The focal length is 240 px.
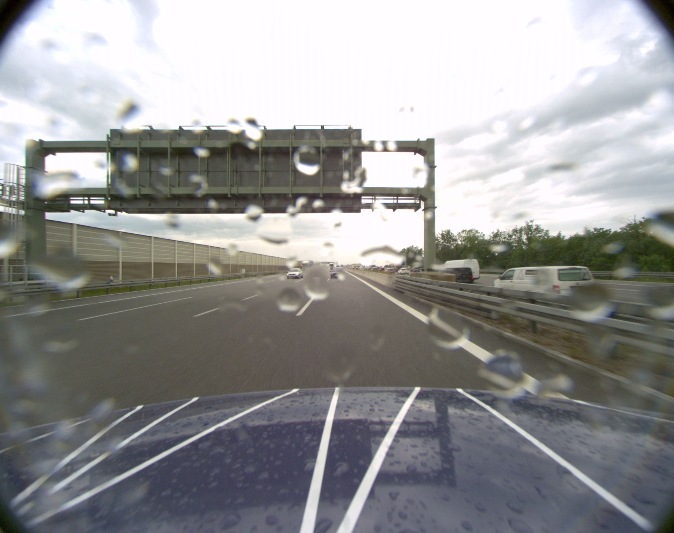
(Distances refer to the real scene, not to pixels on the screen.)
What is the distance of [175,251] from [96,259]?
10184 mm

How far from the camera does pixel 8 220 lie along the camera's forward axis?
1414 cm

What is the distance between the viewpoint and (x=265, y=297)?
13259mm

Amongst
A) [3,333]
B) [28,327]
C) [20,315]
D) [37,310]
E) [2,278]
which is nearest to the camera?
[3,333]

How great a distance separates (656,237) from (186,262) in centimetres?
9652

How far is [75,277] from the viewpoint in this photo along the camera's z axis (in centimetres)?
1945

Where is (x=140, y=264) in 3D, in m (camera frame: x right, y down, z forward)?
(-21.54, -0.56, 25.76)

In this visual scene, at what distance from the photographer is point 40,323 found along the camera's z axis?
26.4ft

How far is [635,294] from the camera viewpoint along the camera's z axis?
50.7 ft

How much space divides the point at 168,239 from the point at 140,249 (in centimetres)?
456

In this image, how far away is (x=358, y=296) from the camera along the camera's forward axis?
12728mm

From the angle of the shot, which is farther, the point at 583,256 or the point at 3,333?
the point at 583,256

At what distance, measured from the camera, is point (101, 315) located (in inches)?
362

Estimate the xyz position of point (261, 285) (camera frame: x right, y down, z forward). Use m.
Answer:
(-7.36, 1.56, 22.84)

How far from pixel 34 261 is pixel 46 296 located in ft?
7.79

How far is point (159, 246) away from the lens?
28688mm

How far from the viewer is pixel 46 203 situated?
1580 centimetres

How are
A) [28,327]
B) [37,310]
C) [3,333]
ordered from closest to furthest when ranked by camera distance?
[3,333] < [28,327] < [37,310]

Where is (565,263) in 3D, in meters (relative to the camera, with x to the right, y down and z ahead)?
(62.11, -1.50, 64.67)

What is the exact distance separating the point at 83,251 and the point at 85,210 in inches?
259

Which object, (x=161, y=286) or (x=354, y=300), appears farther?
(x=161, y=286)

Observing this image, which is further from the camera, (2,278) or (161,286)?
(161,286)

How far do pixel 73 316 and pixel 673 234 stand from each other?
10196cm
